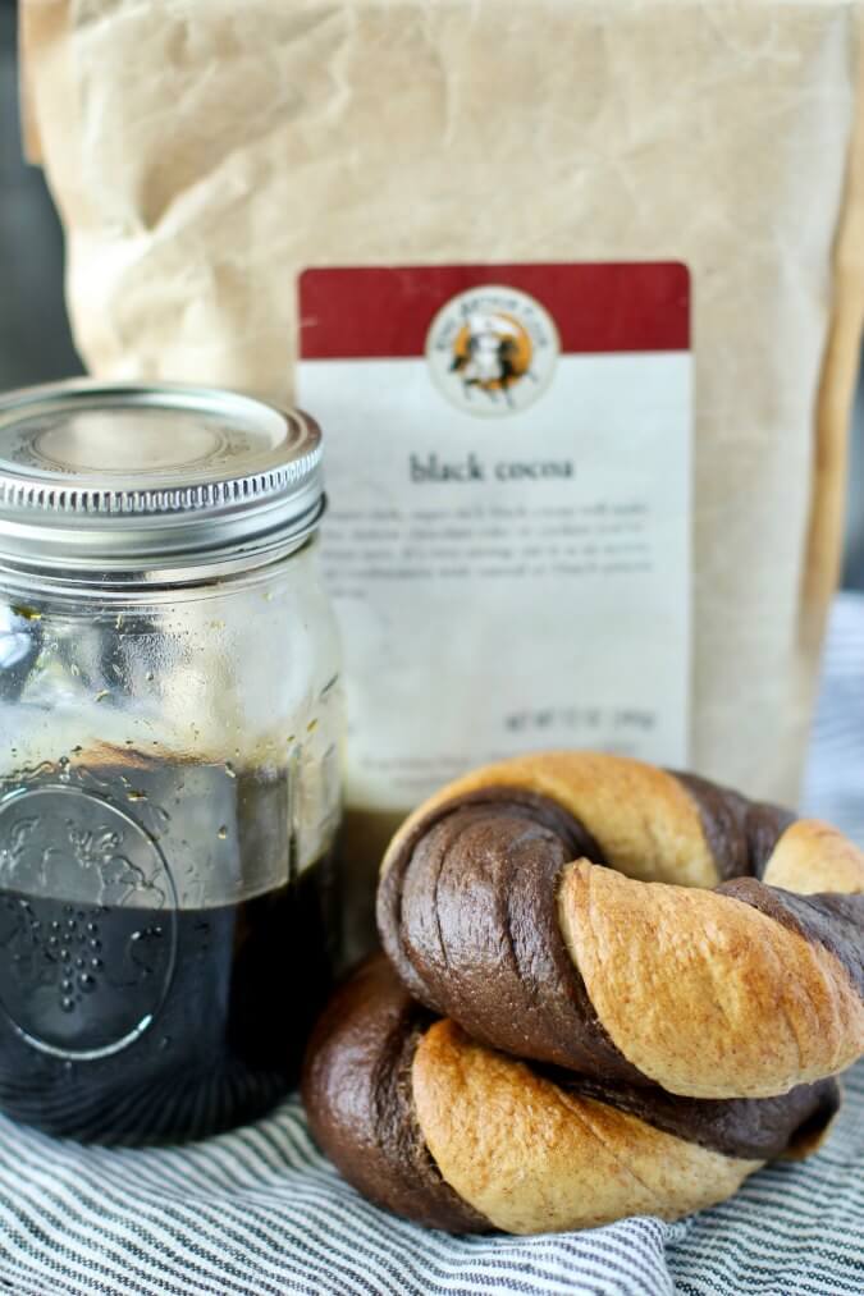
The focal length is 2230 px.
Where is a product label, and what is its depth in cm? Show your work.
Pixel: (503, 512)
Opposite edges: (496, 268), (511, 754)
Size in pixels = √((511 - 496)² + (754 - 268)²) = 486 px
True size ≈ 11.5 cm
Distance from the camera = focal length · true size / size in pixels = 2230 · 11.5 / 486 = 52.8 cm
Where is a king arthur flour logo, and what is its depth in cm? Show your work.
Pixel: (492, 351)
Opposite edges: (434, 380), (553, 320)
Size in pixels = √((553 - 434)² + (380 - 320)²) = 133 px
True size ≈ 3.1 cm
Distance from the camera = focal length · true size / size in pixels = 2230 · 3.1 / 133 = 52.0 cm
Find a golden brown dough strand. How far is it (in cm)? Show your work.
Pixel: (552, 1145)
Opposite edges: (414, 1094), (721, 1200)
Size in pixels = √((721 - 414)² + (1200 - 1094)²) = 325 px
True size ≈ 6.3 cm
Distance from the camera = focal length · true size / size in pixels = 2230 · 6.3 / 325 = 43.2 cm
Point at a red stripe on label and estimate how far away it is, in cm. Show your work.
Pixel: (424, 289)
Opposite edges: (300, 308), (689, 301)
Size in pixels = √((689 - 300)² + (308 - 301)²) = 389 px
True size ≈ 8.9 cm
Distance from the camera = focal length · true size / size in pixels = 2230 · 8.9 / 389 = 51.0 cm
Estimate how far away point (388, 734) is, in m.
0.542
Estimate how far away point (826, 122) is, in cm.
50.5
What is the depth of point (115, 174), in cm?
50.1
